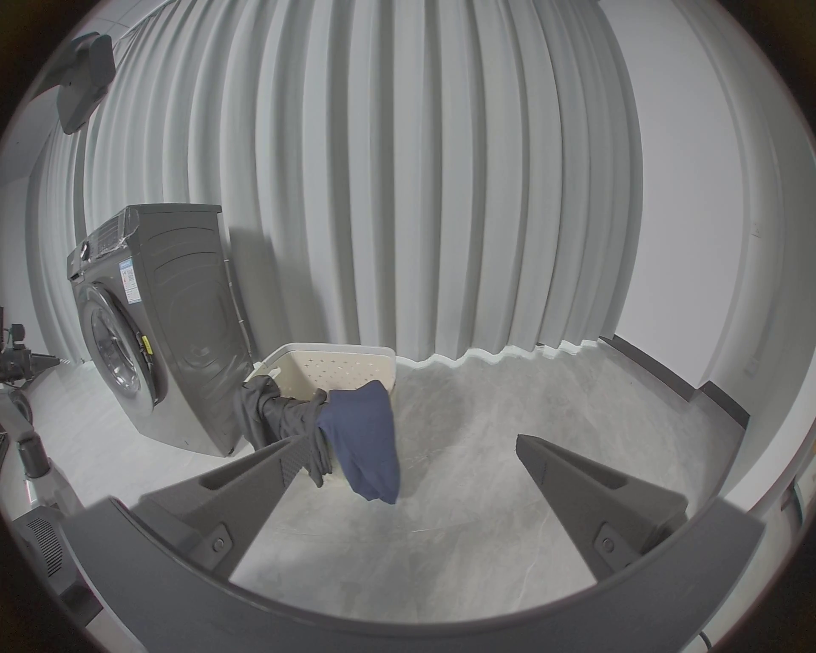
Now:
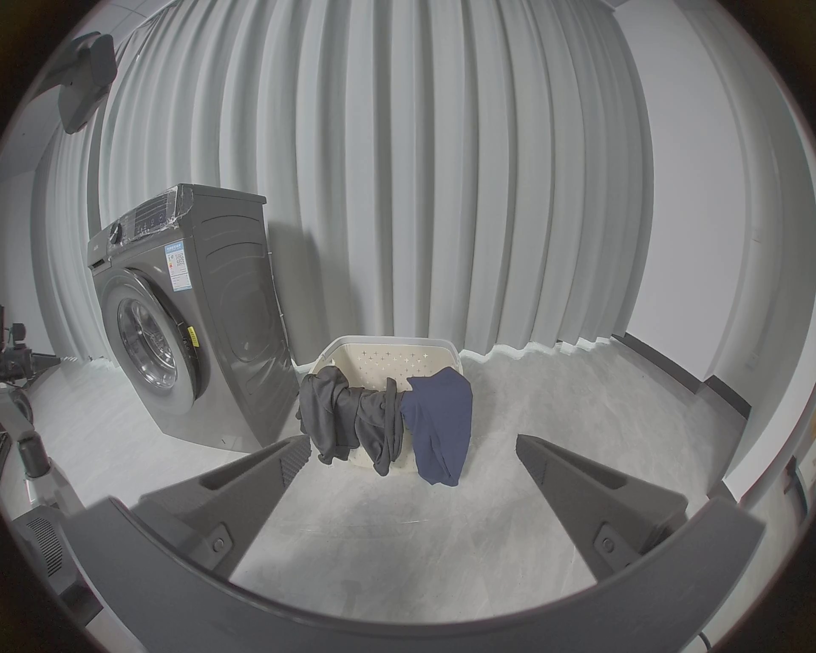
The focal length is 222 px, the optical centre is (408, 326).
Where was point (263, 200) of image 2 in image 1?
[218, 209]
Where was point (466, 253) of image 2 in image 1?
[431, 253]
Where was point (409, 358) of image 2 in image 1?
[355, 366]
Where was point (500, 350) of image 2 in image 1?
[474, 355]
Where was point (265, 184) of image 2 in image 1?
[226, 191]
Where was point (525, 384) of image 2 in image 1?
[495, 391]
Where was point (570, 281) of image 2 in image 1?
[549, 280]
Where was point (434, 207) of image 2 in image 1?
[396, 206]
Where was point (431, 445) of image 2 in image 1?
[354, 462]
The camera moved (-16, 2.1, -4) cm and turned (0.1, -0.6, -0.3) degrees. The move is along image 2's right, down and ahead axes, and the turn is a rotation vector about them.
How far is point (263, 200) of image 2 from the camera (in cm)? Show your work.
Match in image 1: (218, 209)
Lens distortion: too large to triangulate
Depth ~ 63.5 cm
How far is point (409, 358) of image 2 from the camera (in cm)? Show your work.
Match in image 1: (355, 366)
Lens distortion: small
Without the rotation = (355, 366) rotated by (-0.1, 0.6, 0.3) degrees = (357, 366)
Disparity in x = 357 - 409 = -52 px
Pixels from centre = 357 - 408 = -51 px
Depth = (focal length * move right - pixels from centre * move ahead) / disparity = (222 * (-16) - (-51) * (-4)) / (-52) = (-3552 - 204) / (-52) = -3756 / (-52) = 72.2 cm
